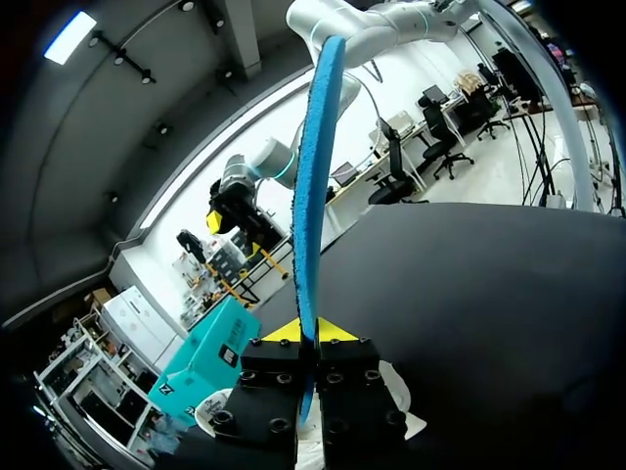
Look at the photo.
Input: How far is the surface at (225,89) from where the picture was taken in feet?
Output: That's 8.0 ft.
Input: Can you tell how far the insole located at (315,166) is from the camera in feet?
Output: Roughly 0.2 ft from the viewpoint.
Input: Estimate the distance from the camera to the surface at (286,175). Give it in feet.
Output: 1.8 ft.
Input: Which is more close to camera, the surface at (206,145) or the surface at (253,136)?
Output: The surface at (206,145) is closer.
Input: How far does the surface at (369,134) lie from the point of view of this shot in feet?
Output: Approximately 10.1 ft.
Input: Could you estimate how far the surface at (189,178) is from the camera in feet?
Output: Looks like 9.8 ft.
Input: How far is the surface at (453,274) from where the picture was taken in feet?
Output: Somewhere near 0.9 ft.
